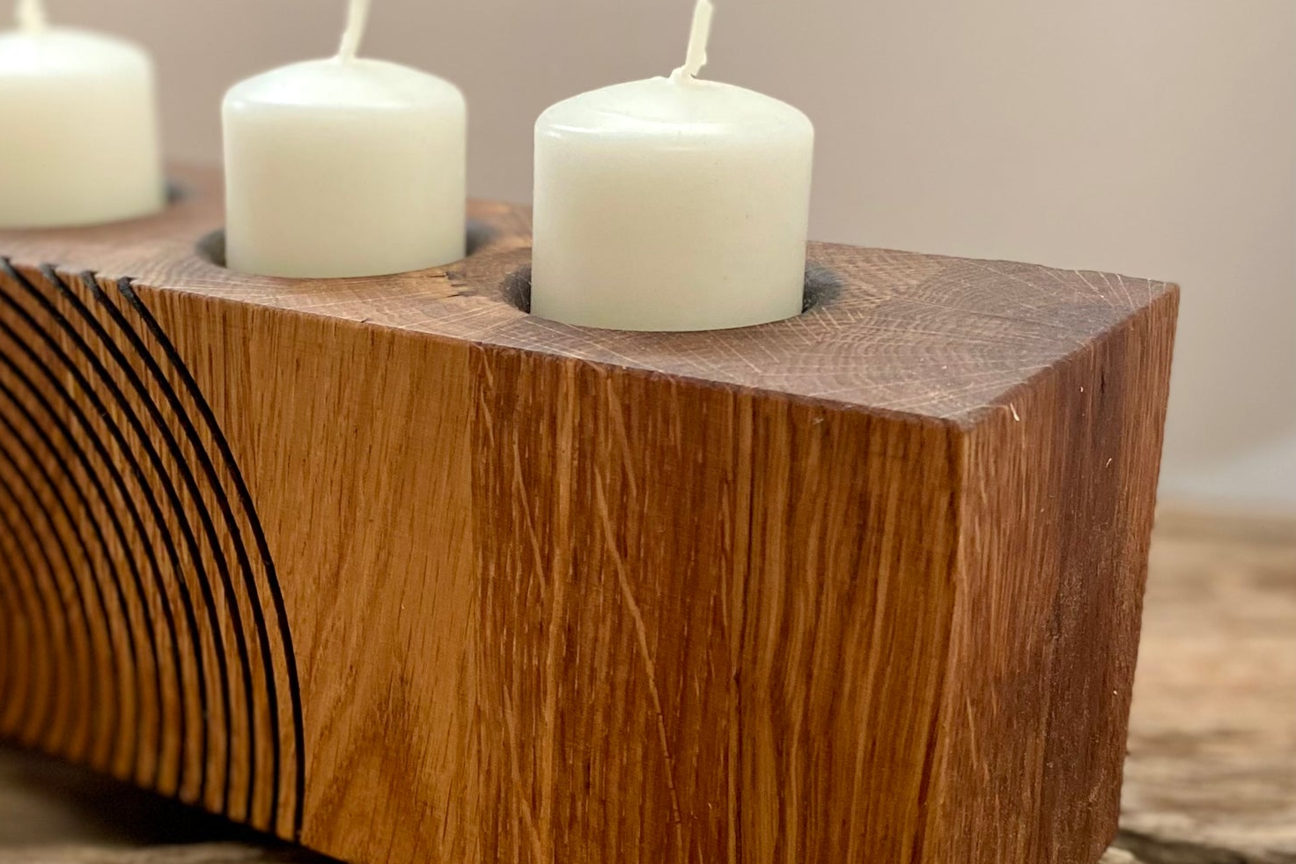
is the white votive candle located at (671, 204) further away than 25 centimeters from cam
Write 1 for yes and 0 for no.
1
Checking: how far is the wooden block from my camera right now?
It's roughly 38.1 centimeters from the lens.
The spot at pixel (629, 151) is how far from the camera?
37.6 centimeters from the camera.
Check whether the spot at pixel (1187, 102) lies at a greater depth than the spot at pixel (249, 513). Write 1 for yes and 0 for no.
1
What's the distance from my viewpoint to the spot at pixel (326, 173)?
It's about 40.8 centimeters away.
